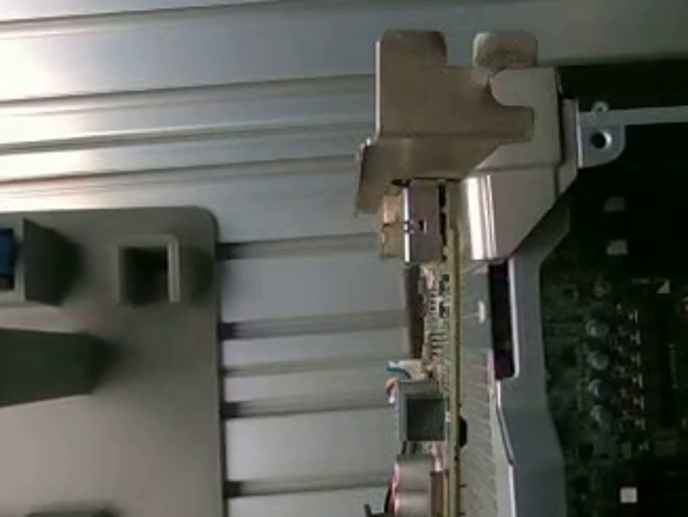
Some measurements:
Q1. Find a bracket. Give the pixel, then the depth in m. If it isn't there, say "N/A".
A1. <463, 121>, 0.133 meters

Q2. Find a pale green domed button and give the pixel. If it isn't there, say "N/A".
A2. N/A

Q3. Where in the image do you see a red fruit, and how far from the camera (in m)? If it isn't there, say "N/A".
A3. N/A

